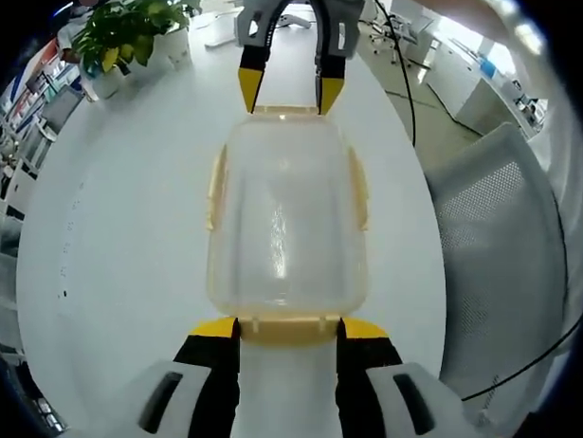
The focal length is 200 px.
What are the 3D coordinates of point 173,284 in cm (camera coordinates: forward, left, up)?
(18.4, 12.9, -7.1)

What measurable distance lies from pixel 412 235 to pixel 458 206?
0.09m

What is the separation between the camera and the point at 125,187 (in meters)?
0.23

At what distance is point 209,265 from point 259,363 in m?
0.11

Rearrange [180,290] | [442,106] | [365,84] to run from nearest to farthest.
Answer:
[180,290] → [365,84] → [442,106]

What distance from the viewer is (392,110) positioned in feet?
0.96

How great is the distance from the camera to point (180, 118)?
0.28 m

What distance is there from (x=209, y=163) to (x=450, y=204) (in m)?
0.34

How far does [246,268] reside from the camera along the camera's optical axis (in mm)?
167

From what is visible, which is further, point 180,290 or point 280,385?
point 180,290

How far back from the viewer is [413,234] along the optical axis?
0.21 m

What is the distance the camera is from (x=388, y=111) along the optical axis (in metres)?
0.29

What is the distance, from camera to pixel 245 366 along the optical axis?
157 mm

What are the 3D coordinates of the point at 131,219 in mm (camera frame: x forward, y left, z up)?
(210, 219, 1)

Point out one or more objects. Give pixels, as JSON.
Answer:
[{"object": "potted plant", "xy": [124, 34]}, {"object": "grey mesh office chair", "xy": [503, 228]}, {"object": "clear plastic food container", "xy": [284, 219]}, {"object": "black cable", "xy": [400, 57]}, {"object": "white round table", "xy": [114, 228]}]

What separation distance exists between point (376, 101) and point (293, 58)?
227 mm

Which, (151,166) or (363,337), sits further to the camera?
(151,166)

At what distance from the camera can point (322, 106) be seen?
0.538 feet
